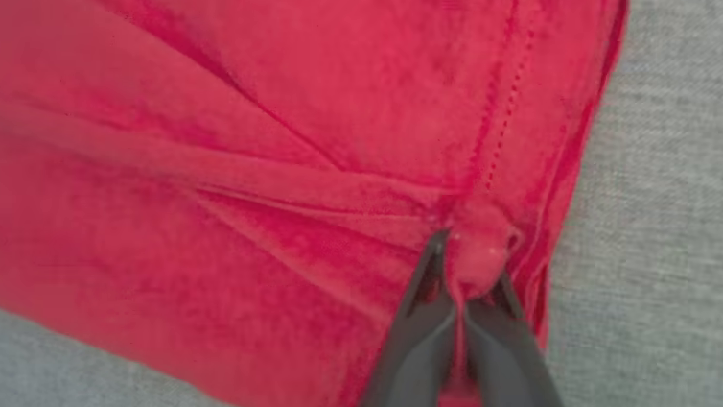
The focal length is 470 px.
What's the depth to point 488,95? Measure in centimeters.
That's 10.2 cm.
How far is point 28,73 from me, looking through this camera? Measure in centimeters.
About 16.0 cm from the camera.
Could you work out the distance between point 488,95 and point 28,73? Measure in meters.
Approximately 0.143 m.
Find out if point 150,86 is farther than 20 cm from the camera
No
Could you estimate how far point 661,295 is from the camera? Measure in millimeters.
It's 92 mm away.
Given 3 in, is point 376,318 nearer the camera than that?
No
